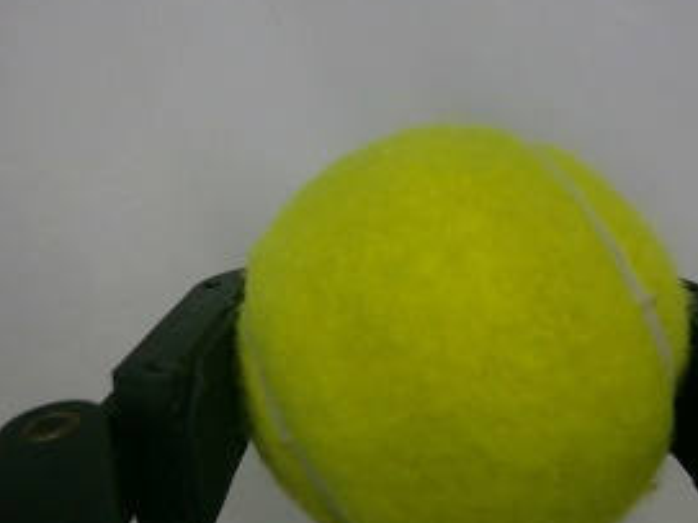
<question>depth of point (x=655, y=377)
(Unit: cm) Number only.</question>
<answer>6.6</answer>
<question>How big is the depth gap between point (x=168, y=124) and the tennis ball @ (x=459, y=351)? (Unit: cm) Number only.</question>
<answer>10.8</answer>
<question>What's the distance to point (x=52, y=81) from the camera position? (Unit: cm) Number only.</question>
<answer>17.4</answer>
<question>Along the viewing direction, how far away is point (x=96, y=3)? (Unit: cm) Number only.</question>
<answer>18.1</answer>
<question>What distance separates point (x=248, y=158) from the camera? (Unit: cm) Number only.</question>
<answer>16.8</answer>
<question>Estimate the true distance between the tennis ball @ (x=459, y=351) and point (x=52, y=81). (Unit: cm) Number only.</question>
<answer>16.3</answer>
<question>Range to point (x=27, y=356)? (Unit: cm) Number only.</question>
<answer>15.5</answer>
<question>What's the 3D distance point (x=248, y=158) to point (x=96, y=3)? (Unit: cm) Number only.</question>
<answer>7.0</answer>
